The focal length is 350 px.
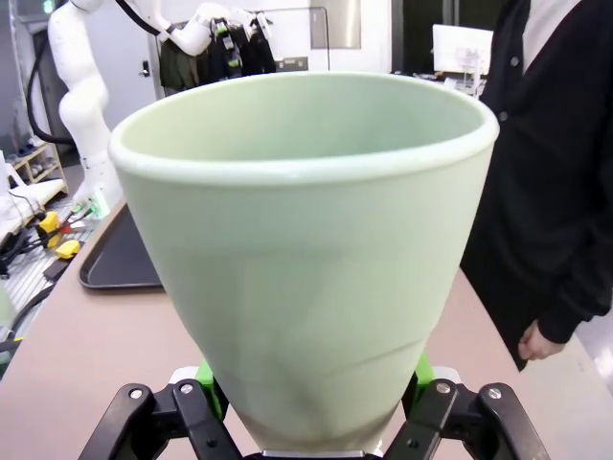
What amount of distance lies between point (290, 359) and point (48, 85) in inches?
216.62

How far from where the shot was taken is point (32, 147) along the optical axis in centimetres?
253.7

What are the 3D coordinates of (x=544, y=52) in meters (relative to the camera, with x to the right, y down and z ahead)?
(0.361, -0.290, 0.384)

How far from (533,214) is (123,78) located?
14.119 feet

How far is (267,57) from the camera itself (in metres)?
3.44

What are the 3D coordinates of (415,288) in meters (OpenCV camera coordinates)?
(0.020, 0.009, 0.062)

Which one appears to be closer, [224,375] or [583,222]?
[224,375]

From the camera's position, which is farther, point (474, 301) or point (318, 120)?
point (474, 301)

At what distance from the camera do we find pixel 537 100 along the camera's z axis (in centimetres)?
41.8

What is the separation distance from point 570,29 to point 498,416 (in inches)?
21.44

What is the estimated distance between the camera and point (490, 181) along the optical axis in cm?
55.7

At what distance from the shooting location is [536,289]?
19.30 inches

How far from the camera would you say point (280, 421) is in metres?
0.09

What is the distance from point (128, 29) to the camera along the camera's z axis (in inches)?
120.92

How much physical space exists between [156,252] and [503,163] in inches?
23.55

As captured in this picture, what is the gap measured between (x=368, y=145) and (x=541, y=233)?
1.664 ft

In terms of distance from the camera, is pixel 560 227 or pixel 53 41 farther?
pixel 53 41

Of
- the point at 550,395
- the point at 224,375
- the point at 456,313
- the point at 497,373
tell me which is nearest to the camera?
the point at 224,375

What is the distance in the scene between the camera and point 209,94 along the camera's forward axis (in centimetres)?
9.4

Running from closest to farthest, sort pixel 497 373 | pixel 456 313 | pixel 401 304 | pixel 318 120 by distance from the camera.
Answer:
pixel 401 304 < pixel 318 120 < pixel 497 373 < pixel 456 313

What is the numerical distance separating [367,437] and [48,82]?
18.106 feet

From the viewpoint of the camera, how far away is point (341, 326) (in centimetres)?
6.2

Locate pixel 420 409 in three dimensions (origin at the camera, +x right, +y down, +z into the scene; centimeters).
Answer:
(3.2, 4.7, 8.7)
